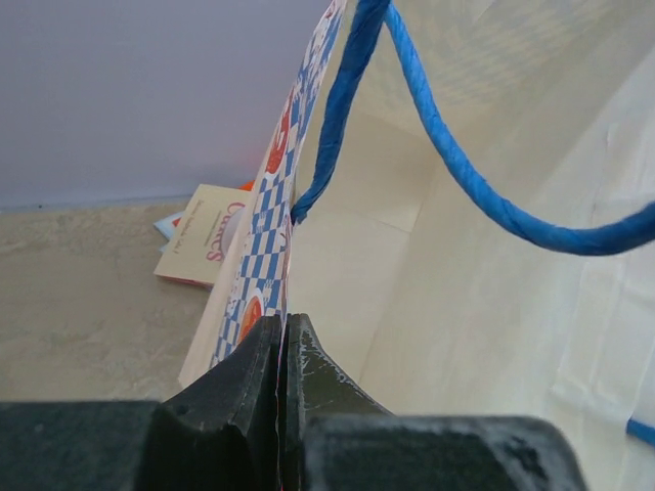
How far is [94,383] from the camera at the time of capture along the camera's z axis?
0.469 meters

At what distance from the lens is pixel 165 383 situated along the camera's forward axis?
1.598ft

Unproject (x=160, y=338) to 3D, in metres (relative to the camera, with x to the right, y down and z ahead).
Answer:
(-0.205, 0.113, 0.527)

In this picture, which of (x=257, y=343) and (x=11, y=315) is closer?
(x=257, y=343)

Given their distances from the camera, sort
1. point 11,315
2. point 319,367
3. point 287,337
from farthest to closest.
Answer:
point 11,315, point 287,337, point 319,367

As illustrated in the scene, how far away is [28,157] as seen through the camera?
2.006 ft

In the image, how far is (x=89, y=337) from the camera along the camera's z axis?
1.662 ft

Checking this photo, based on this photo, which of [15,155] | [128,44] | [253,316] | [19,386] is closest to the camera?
[253,316]

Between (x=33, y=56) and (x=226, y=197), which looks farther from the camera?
(x=226, y=197)

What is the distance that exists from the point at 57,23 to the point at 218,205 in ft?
1.022

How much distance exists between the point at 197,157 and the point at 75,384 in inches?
15.30

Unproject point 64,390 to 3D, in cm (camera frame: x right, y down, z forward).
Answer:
(-28.3, 15.6, 45.6)

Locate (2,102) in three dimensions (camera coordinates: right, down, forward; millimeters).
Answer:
(-428, -188, 556)

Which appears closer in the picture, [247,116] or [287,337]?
[287,337]

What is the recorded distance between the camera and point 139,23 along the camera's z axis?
1.815ft

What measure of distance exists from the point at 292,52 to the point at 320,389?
0.650 metres

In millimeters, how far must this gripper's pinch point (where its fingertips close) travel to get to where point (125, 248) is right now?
547

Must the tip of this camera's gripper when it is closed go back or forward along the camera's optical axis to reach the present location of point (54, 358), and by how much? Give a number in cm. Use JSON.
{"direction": "forward", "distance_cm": 33.1}

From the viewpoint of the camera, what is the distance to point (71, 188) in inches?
26.22

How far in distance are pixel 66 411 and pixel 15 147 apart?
0.722 metres

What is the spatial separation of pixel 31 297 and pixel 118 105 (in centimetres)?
28.5

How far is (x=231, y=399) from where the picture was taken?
3.01 inches

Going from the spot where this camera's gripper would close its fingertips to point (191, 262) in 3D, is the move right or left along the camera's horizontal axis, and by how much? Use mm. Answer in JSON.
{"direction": "left", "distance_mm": 172}

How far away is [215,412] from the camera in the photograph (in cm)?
7.0

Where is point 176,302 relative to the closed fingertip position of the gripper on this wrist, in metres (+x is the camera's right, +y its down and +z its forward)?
(-0.184, 0.048, 0.421)

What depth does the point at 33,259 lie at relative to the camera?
569mm

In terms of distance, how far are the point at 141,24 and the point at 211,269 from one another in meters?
0.330
